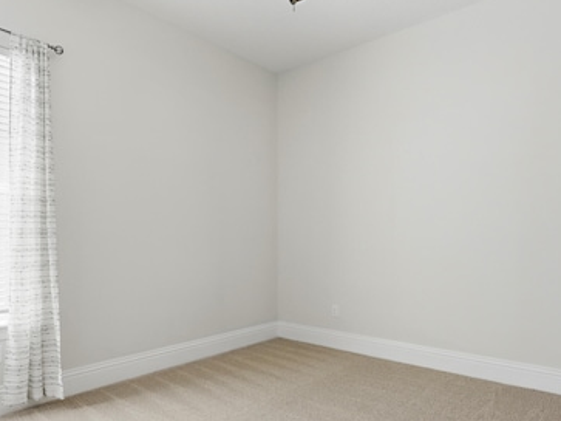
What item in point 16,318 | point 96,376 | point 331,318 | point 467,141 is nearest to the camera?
point 16,318

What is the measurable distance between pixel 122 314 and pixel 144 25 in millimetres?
2341

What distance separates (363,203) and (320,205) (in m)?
0.48

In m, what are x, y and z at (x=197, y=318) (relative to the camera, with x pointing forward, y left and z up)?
(3.81, 0.78, -0.99)

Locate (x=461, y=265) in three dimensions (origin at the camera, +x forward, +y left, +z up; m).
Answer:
(3.64, -1.45, -0.46)

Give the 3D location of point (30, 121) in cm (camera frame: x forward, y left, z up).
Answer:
(262, 161, 57)

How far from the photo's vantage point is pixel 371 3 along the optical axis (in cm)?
356

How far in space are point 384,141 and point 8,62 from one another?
3.07 meters

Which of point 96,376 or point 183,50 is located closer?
point 96,376

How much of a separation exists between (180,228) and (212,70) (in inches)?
61.3

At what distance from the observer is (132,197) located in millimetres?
3307

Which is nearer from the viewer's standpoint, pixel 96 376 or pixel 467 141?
pixel 96 376

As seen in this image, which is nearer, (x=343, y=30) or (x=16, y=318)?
(x=16, y=318)

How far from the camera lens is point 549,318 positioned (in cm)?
323

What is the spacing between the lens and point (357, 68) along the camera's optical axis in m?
4.30

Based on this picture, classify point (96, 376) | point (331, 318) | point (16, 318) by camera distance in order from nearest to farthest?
point (16, 318)
point (96, 376)
point (331, 318)

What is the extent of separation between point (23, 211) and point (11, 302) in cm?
57

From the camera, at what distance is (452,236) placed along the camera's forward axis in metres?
3.69

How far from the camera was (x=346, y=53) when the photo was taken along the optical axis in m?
4.38

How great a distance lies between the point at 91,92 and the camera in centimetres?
308

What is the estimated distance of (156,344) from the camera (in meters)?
3.43

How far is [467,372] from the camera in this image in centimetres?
352

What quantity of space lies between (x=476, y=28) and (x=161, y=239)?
120 inches
